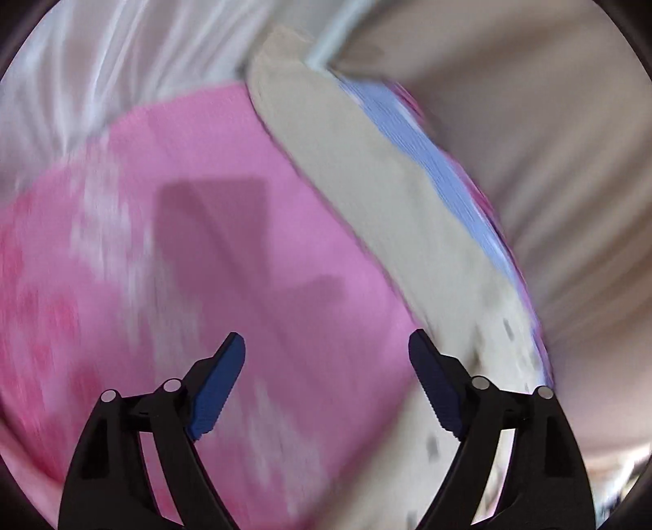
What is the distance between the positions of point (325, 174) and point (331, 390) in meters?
0.198

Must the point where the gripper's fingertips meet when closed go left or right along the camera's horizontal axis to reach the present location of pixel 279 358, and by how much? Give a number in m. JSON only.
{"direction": "left", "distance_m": 0.033}

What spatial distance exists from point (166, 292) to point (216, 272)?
41mm

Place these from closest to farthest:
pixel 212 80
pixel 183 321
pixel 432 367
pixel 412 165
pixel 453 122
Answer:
pixel 432 367 → pixel 183 321 → pixel 212 80 → pixel 412 165 → pixel 453 122

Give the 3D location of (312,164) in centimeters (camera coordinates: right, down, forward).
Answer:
(-1.2, -10.1, 23.2)

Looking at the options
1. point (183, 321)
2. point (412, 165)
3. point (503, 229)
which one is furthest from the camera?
point (503, 229)

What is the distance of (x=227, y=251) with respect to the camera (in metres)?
0.179

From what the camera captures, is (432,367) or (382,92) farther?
(382,92)

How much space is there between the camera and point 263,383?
0.552 feet

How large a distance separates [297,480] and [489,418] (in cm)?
18.5

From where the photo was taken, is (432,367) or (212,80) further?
(212,80)

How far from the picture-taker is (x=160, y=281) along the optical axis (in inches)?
5.94

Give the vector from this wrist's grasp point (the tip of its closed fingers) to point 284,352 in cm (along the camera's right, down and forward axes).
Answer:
(-3.0, 3.0, 5.1)

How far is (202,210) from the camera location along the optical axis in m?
0.177

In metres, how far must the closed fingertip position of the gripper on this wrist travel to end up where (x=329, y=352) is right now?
0.076

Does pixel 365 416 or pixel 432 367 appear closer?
pixel 432 367

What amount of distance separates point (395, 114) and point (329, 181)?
199 mm

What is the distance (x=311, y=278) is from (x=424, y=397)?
0.557 feet

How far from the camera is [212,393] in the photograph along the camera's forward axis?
2.88 inches

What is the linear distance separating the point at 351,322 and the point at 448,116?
0.427 m

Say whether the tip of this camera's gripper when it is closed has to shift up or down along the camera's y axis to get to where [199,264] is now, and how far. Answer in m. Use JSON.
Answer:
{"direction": "up", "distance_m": 0.036}

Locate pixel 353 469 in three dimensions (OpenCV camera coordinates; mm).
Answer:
(27, 191, 178)

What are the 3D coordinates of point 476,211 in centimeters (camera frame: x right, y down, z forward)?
(25.8, -9.4, 36.4)

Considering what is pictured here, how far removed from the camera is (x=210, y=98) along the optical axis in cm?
19.8

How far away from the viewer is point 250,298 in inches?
7.07

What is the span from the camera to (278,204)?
20.8 cm

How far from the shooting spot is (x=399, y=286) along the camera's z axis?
9.62 inches
